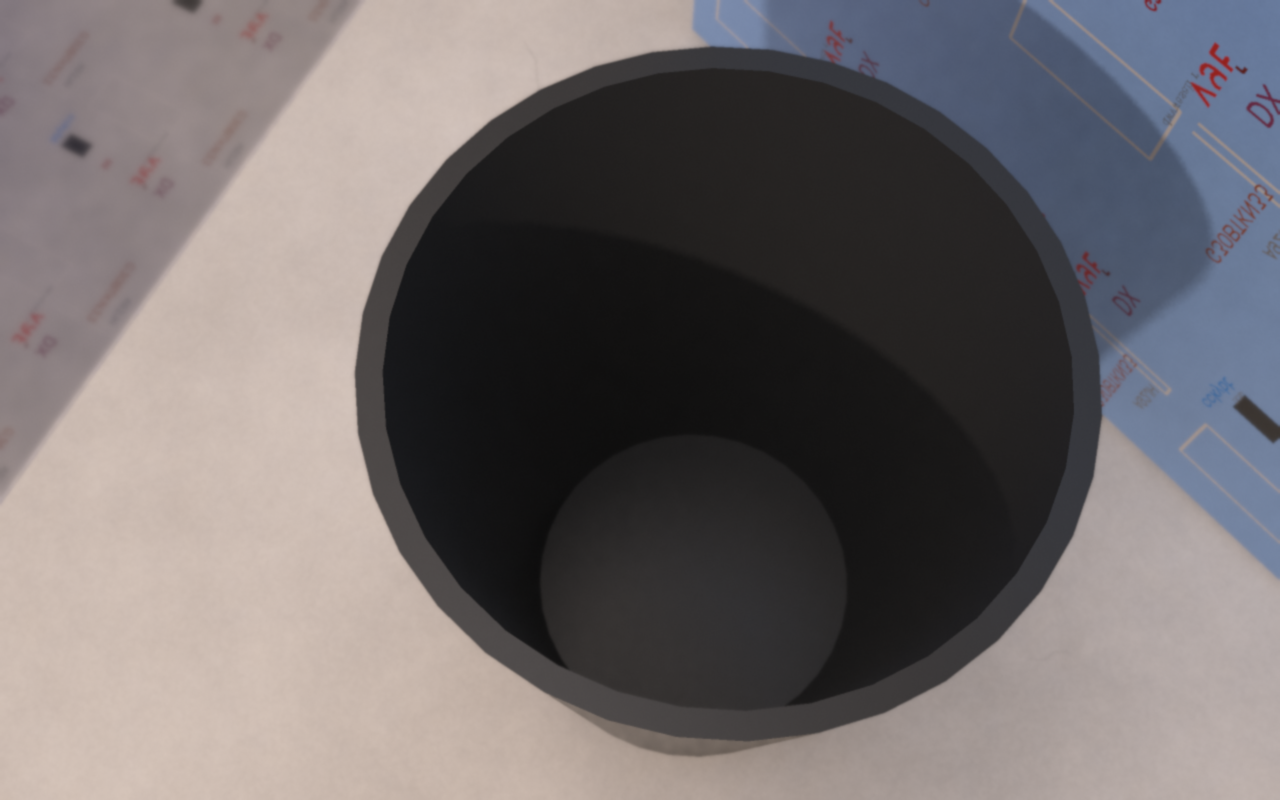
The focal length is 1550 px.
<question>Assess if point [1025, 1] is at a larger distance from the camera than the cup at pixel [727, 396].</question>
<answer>No.</answer>
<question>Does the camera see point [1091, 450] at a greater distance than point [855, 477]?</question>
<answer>No.</answer>
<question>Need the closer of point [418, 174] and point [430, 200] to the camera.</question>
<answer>point [430, 200]</answer>
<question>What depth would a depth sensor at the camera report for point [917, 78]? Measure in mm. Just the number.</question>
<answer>244</answer>
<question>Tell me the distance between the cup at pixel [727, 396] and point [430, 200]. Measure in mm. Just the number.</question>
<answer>88</answer>
